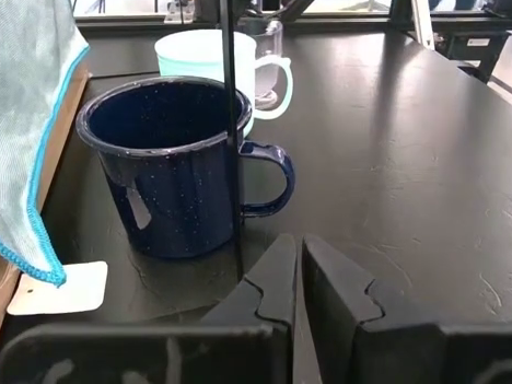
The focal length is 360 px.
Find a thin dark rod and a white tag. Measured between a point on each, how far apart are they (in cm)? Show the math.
Thin dark rod: at (233, 187), depth ≈ 22.5 cm
White tag: at (41, 298), depth ≈ 21.2 cm
Gap in the image plane ≈ 13.3 cm
Depth gap = 22.5 - 21.2 = 1.3 cm
Straight-line distance = √(gap in the image plane² + depth gap²) = √(13.3² + 1.3²) = 13.4 cm
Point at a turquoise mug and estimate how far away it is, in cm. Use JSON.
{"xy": [189, 49], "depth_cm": 30.2}
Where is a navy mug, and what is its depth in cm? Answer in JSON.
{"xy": [152, 125], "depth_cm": 26.0}
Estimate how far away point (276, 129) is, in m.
0.375
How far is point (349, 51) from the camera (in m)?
0.569
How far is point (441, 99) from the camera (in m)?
0.439
